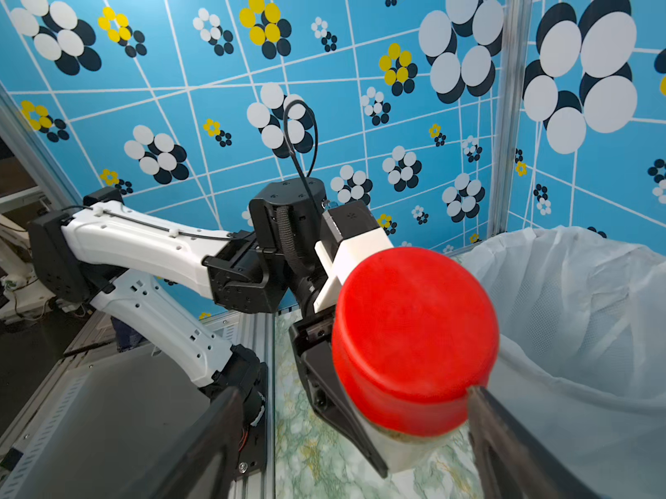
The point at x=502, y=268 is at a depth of 380 mm.
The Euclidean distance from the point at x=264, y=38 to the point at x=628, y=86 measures 642 mm.
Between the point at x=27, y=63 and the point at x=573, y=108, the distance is 994 mm.
